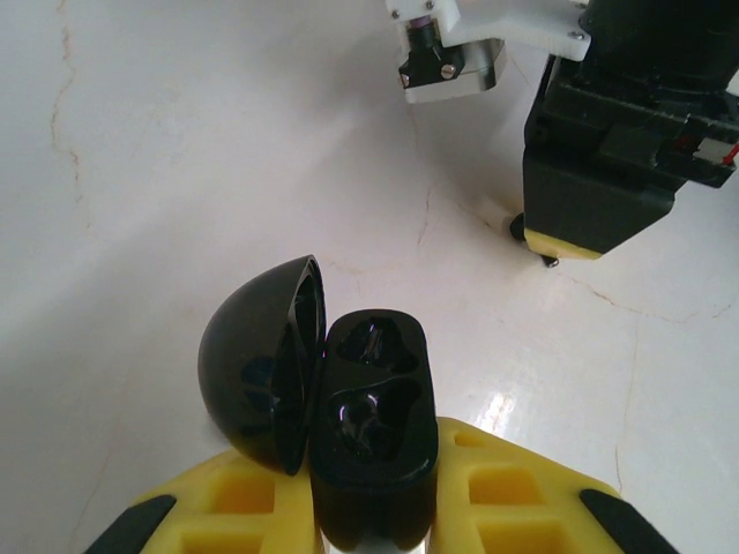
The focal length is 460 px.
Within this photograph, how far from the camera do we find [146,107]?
7.82 inches

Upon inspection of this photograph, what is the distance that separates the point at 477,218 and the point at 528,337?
0.066 m

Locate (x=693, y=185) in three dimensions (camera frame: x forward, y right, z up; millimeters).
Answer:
(320, 230, 63)

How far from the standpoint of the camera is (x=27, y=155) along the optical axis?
173 millimetres

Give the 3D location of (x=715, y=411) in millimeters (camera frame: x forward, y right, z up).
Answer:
(240, 184, -73)

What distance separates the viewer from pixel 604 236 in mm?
190

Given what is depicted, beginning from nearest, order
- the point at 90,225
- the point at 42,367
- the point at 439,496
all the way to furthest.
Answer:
the point at 439,496
the point at 42,367
the point at 90,225

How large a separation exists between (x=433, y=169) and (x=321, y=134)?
6.1 centimetres

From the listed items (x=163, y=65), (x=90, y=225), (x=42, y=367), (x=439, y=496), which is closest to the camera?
(x=439, y=496)

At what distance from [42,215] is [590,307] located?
0.252 metres

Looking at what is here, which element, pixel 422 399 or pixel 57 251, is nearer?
pixel 422 399

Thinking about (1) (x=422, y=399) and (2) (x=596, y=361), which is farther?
(2) (x=596, y=361)

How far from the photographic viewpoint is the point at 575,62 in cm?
15.6

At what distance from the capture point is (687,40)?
14.1 centimetres

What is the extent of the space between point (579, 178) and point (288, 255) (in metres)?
0.121

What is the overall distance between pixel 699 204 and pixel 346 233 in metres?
0.263

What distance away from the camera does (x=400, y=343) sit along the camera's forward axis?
9.0cm

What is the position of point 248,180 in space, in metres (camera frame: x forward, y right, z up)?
(0.201, -0.054, 0.042)

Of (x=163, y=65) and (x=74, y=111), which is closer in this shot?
(x=74, y=111)

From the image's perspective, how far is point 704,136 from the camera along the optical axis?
0.141 metres

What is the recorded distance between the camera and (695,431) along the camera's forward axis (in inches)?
9.06

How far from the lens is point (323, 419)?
0.072 metres

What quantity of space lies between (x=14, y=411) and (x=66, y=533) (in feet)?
0.134
